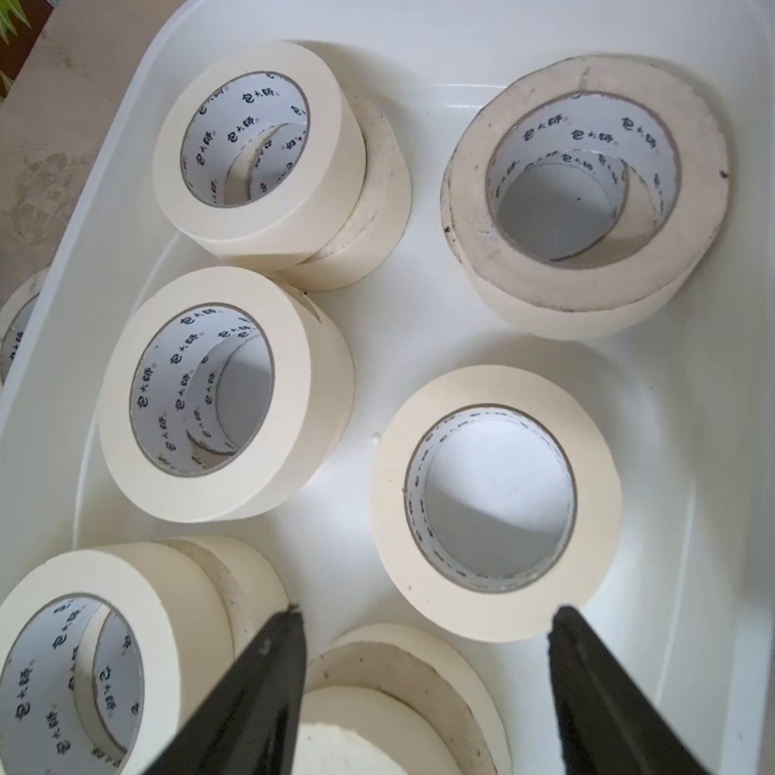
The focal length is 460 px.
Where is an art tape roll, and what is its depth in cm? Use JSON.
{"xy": [584, 183], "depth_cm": 27.6}
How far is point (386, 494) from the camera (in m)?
0.226
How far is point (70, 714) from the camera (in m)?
0.234
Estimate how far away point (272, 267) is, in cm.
26.5
